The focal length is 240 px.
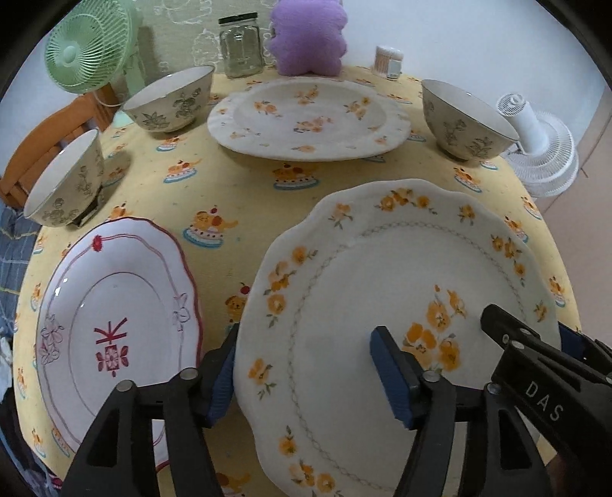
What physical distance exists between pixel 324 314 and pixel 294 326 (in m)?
0.018

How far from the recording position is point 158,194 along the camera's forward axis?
181 mm

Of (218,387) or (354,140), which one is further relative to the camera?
(354,140)

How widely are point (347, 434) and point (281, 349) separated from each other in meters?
0.058

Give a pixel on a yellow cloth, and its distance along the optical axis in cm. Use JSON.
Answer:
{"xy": [229, 190], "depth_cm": 18.0}

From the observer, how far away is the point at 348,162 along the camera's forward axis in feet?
0.649

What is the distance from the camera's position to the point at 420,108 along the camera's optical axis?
27.4 cm

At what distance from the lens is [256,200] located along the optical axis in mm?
176

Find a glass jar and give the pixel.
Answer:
[240,46]

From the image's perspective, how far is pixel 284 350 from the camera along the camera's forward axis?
0.106 m

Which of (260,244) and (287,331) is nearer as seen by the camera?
(287,331)

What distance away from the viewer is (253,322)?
0.325ft

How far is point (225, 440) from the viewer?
100 millimetres

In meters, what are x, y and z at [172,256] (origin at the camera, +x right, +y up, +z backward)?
(-0.077, 0.006, -0.117)

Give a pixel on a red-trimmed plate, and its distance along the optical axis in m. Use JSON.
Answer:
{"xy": [114, 317], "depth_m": 0.123}

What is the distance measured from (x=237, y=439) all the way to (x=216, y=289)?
0.307 feet

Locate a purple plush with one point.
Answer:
(306,36)

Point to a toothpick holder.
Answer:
[388,61]

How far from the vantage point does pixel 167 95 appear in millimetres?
159

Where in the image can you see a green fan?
(86, 47)

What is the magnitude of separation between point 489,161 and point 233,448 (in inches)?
15.76

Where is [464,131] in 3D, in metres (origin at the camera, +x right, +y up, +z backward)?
(0.148, 0.129, -0.159)

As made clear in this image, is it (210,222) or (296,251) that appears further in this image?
(210,222)
